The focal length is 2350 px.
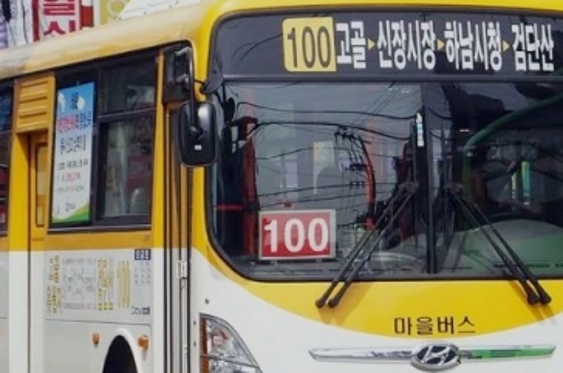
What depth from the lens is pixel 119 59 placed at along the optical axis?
1384 centimetres

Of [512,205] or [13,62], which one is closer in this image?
[512,205]

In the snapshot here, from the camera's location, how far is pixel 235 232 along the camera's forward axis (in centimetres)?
1219

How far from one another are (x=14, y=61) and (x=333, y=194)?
14.1ft

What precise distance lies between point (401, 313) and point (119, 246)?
2164 mm

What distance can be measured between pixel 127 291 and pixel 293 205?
1.66 meters

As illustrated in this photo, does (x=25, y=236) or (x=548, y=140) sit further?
(x=25, y=236)

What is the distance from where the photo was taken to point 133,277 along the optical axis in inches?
525

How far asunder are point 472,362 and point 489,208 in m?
0.83

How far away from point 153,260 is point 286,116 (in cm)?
130

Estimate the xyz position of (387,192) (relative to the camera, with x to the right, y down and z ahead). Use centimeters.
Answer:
(55, 3, 1219)

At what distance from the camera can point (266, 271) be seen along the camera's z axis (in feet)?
39.8

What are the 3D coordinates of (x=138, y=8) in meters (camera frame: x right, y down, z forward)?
(-0.92, -1.14, 15.09)

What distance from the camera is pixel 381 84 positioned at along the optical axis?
1239 cm

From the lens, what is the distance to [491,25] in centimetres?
1269

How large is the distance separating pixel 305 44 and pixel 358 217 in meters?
0.98

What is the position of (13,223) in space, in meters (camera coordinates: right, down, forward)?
(-1.77, 0.25, 15.52)

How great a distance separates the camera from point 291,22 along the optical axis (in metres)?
12.5

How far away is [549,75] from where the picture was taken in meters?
12.6

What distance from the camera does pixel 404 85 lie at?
489 inches

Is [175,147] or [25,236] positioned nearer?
[175,147]
